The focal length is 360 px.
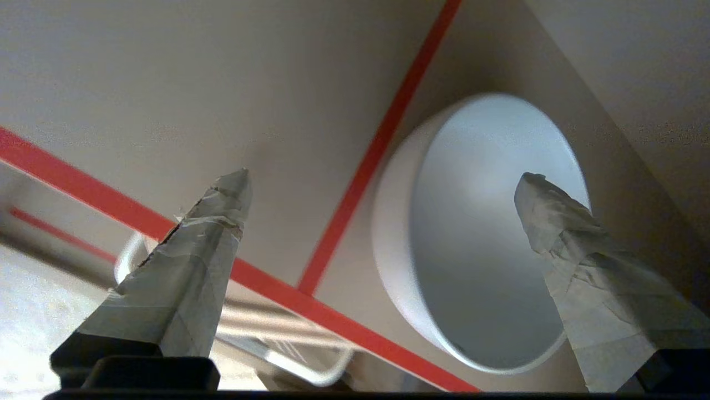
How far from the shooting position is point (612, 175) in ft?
1.039

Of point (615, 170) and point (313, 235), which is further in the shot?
point (615, 170)

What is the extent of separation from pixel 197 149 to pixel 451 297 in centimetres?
13.4

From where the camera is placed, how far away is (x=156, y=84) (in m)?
0.143

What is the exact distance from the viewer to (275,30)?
169 mm

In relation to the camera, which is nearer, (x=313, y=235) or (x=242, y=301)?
(x=313, y=235)

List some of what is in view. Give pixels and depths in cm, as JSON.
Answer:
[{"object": "dish", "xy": [477, 233], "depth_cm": 19.5}]

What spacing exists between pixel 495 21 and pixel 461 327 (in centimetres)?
21.1

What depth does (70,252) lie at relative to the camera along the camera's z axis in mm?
447

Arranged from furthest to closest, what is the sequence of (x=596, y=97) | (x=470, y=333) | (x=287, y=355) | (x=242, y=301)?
(x=287, y=355)
(x=596, y=97)
(x=242, y=301)
(x=470, y=333)

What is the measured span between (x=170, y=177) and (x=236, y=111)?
40 mm

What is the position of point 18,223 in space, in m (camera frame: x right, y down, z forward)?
(-0.401, 0.024, 0.428)

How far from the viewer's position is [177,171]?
14.6 cm

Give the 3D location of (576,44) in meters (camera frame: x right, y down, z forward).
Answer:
(0.175, -0.125, 0.281)

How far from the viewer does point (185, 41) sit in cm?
14.9

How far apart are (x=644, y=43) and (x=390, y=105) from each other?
20.9cm

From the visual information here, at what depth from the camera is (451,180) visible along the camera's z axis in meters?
0.193

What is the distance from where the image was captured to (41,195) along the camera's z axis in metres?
0.441
